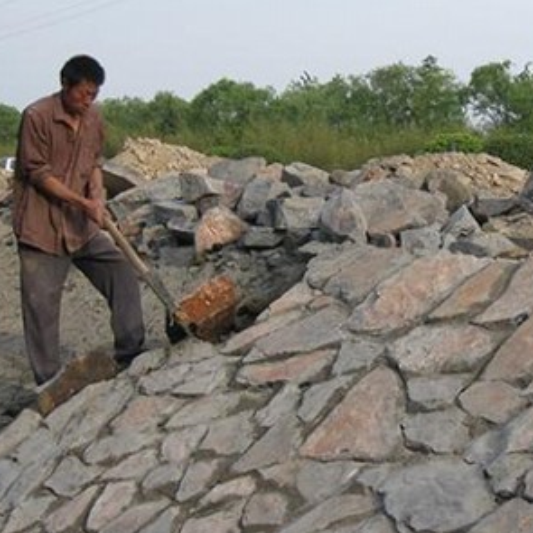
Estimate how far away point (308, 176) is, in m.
7.57
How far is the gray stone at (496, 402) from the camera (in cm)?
375.8
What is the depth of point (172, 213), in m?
7.27
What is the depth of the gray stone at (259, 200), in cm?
687.9
